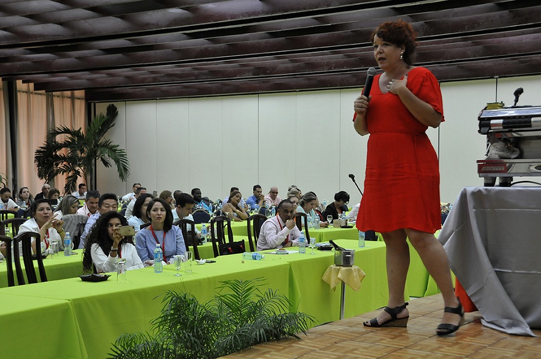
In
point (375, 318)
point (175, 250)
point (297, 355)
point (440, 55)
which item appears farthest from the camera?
point (440, 55)

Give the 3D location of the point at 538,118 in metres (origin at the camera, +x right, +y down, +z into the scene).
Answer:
(1.15, -0.26, 2.79)

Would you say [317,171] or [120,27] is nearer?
[120,27]

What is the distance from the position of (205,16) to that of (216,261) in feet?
15.9

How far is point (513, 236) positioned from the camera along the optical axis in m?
2.83

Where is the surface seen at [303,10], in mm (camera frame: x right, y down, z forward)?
(397, -2047, 7867)

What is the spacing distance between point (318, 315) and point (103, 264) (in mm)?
1553

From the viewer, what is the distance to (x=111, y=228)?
15.1 ft

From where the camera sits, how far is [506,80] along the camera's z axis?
13.3m

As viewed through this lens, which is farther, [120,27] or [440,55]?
[440,55]

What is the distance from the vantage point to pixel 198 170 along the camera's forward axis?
1720cm

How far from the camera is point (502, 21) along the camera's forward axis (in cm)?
860

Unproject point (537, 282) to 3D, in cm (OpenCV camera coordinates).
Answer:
(115, 44, 278)

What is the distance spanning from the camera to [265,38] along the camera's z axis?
1001cm

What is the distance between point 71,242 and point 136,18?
4015 millimetres

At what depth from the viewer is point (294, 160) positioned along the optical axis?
15.8 m

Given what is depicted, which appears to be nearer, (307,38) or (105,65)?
(307,38)

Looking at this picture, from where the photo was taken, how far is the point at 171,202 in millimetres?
9922

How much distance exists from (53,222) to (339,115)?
406 inches

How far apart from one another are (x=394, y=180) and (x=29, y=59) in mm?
11282

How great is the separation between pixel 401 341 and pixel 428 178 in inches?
25.8

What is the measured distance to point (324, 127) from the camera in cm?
1545

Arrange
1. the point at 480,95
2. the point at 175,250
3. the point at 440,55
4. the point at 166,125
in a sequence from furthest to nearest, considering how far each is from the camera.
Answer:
the point at 166,125, the point at 480,95, the point at 440,55, the point at 175,250
